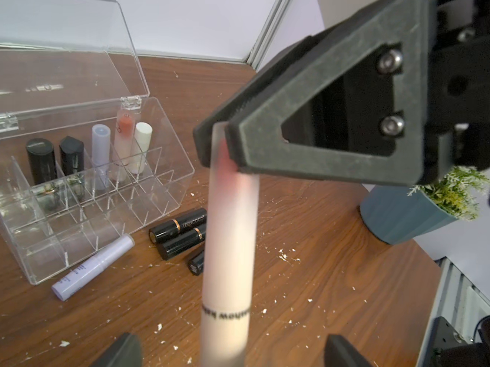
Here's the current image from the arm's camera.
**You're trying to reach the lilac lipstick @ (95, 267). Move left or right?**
Left

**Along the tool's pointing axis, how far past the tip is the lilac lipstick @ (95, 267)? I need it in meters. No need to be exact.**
0.13 meters

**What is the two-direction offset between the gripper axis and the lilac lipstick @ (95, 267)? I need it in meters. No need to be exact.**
Left: 0.13 meters, then down: 0.08 meters

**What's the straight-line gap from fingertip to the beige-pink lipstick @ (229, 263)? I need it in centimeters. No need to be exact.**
3 centimeters

